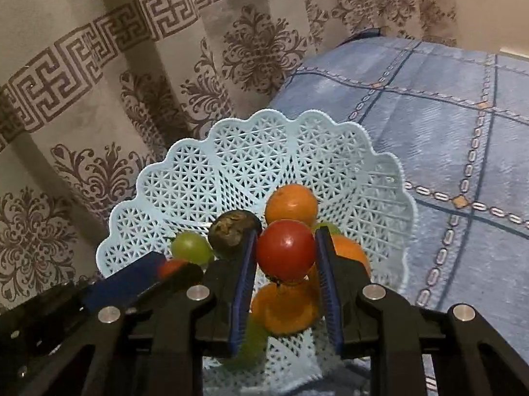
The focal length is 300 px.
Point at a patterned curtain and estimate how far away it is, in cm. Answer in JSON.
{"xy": [95, 35], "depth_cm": 23.8}
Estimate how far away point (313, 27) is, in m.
0.494
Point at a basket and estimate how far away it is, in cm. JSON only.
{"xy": [192, 169], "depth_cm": 25.8}
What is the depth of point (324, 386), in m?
0.136
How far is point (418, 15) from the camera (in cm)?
56.8
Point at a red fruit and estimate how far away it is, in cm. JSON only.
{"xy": [285, 250], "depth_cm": 11.1}
